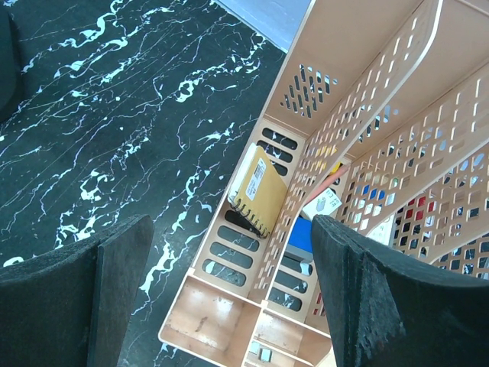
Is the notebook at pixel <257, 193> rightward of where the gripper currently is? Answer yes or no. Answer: yes
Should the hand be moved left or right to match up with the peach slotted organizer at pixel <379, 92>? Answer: right
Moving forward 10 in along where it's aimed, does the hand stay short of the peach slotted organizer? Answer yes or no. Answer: no
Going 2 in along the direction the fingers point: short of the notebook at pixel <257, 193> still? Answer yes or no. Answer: yes
